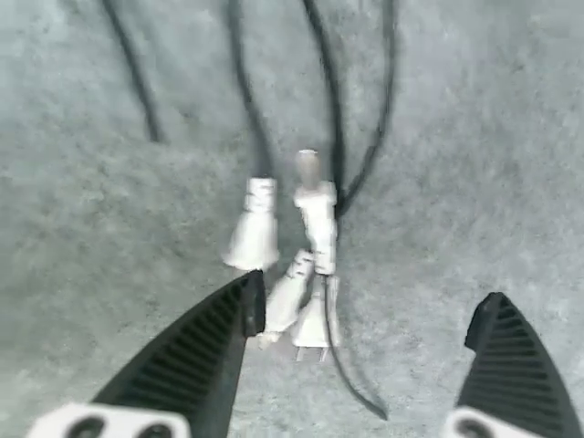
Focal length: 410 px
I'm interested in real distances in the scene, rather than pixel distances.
The segment joining point (x=211, y=161) and point (x=514, y=161) has a length of 15 centimetres.
The image puts point (x=333, y=335) at a depth of 21 centimetres.
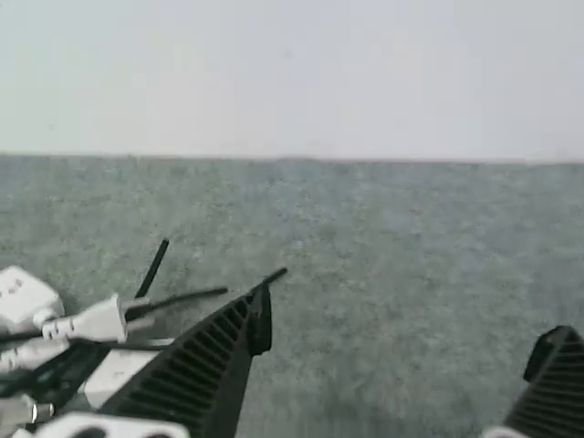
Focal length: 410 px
The segment joining point (x=404, y=68) and point (x=361, y=182) has a length of 13 centimetres.
The image puts point (x=199, y=339) at a depth of 10 centimetres.
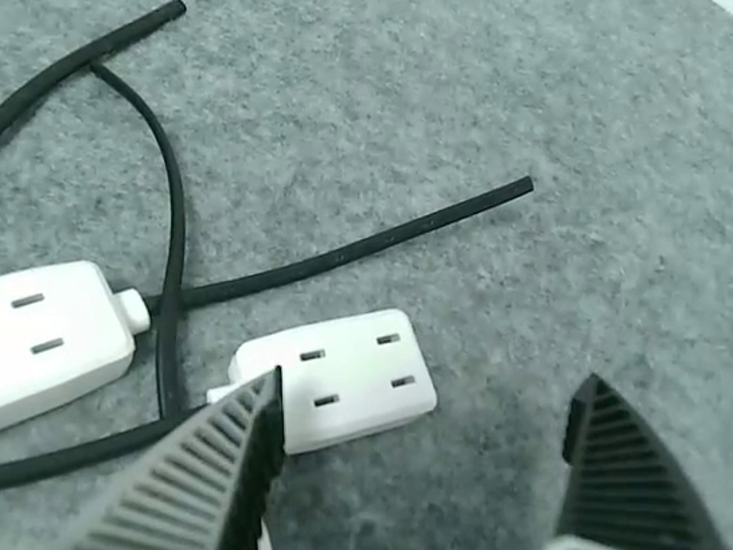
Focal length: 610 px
The segment joining point (x=576, y=101) and point (x=244, y=469) has a length of 23 centimetres.
The image puts point (x=444, y=386) at a depth of 19 centimetres.
